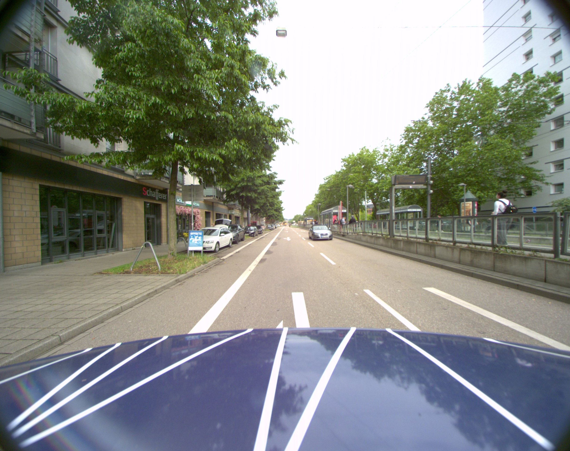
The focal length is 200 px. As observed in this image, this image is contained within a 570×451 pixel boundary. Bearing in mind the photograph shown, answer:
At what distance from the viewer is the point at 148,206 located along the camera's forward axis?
44.6 ft

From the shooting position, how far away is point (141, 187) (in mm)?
12169

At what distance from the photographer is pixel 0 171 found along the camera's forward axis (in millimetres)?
6200

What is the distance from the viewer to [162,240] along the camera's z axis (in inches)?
568

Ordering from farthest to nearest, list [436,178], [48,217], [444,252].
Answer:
[436,178] > [48,217] > [444,252]

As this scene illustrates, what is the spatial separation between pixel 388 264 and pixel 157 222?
14886 millimetres

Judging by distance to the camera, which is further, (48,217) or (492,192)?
(492,192)

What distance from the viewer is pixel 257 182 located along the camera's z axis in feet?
66.8

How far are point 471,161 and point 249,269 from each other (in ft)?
104

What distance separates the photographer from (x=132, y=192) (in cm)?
1152

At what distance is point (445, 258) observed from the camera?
6638mm

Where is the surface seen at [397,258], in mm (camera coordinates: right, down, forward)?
(4799, 1333, 8591)

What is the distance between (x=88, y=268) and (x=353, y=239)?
1524 centimetres

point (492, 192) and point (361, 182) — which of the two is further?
point (361, 182)

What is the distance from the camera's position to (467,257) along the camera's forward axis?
5.87 meters

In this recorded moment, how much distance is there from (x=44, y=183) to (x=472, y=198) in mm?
34848

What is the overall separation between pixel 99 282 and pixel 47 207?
4969 millimetres

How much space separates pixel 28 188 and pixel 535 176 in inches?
1740

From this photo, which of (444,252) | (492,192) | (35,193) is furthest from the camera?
(492,192)

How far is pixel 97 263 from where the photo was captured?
8.50 metres

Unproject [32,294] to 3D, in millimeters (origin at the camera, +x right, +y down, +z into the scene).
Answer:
(-6148, 1606, 4859)

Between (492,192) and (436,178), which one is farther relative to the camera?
(436,178)

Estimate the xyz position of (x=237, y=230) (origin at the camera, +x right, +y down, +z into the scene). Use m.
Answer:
(-4.27, 0.22, 17.67)
